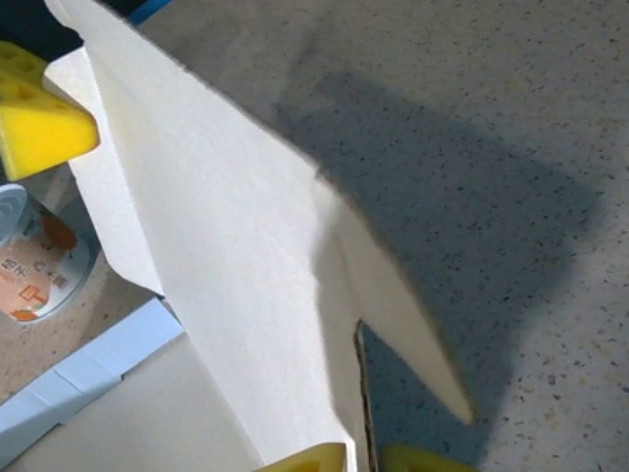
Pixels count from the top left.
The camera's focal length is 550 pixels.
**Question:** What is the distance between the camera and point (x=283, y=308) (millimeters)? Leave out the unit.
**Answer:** 116

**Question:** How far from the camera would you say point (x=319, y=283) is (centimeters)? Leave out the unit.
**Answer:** 8.9

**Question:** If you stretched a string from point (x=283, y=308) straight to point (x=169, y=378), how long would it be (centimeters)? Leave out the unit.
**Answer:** 20.1

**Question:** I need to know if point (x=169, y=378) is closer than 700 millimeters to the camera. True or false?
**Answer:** true

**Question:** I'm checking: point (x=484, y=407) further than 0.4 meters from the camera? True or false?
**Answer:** false

